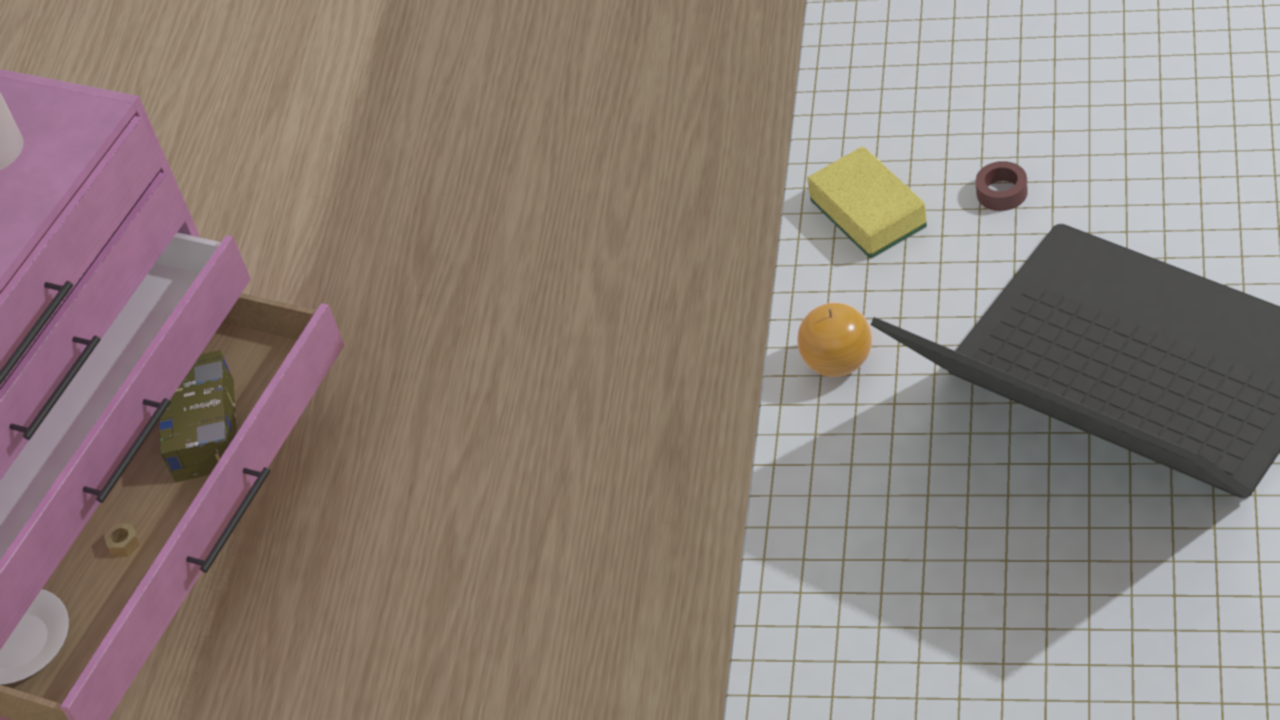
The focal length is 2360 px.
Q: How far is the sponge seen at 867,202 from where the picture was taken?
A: around 2.27 m
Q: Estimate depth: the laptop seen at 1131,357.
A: around 2.12 m
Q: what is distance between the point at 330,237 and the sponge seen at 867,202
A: around 1.50 m
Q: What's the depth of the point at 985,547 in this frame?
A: around 2.03 m
